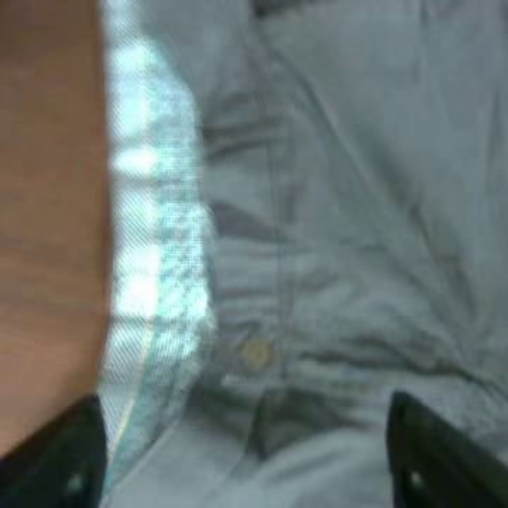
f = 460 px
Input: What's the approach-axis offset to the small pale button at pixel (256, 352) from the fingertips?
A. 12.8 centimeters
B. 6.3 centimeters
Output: A
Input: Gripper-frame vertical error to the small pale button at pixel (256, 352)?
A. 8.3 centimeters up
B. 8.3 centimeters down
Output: B
